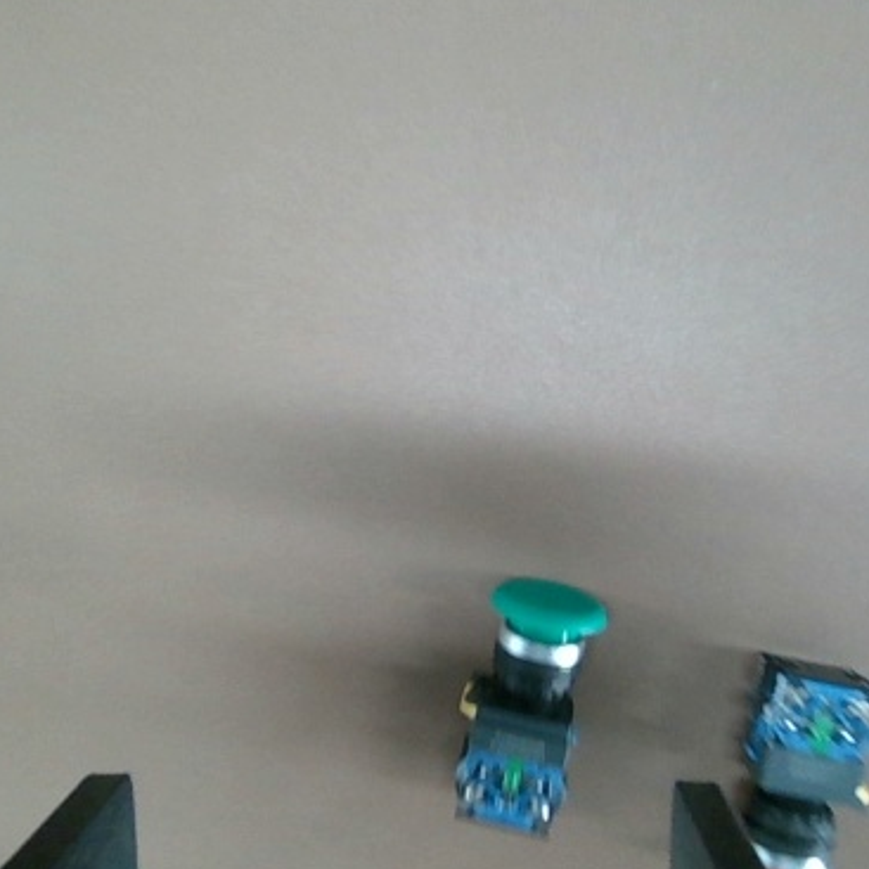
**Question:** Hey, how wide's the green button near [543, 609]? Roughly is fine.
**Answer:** 4 cm

